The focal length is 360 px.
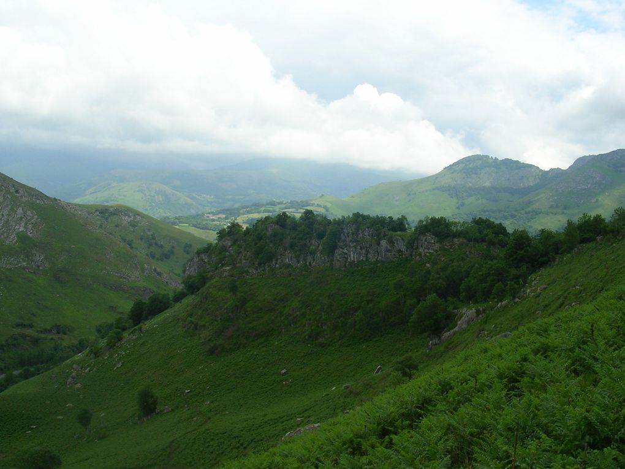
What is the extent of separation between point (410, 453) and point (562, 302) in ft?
123

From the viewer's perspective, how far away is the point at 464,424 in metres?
15.6

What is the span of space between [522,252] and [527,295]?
17.0 meters

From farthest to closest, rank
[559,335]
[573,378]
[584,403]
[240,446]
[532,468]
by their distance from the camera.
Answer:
1. [240,446]
2. [559,335]
3. [573,378]
4. [584,403]
5. [532,468]

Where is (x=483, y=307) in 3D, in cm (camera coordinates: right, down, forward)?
(2830, 1205, 5903)

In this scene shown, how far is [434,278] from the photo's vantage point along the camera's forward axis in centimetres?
7819

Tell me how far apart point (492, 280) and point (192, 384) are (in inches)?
2580

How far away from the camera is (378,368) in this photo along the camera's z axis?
201 ft

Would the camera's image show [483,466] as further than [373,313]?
No

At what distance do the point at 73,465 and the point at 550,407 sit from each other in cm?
7881

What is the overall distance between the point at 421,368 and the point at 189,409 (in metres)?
47.0

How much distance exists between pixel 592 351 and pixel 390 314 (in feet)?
202

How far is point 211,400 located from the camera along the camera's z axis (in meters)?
71.9

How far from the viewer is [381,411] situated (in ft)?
70.4

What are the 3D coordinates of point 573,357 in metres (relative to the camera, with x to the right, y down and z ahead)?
(13.25, 6.26, 18.16)

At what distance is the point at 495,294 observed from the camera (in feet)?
196

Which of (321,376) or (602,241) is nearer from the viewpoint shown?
(602,241)

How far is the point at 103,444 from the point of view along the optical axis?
68812 millimetres

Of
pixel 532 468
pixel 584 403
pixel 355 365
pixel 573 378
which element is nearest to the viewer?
pixel 532 468

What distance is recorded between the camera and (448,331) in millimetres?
60812

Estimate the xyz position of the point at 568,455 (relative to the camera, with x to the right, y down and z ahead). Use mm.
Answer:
(8192, 7067, 11414)

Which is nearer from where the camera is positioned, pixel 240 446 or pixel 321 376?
pixel 240 446

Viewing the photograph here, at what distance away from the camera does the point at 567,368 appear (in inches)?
691
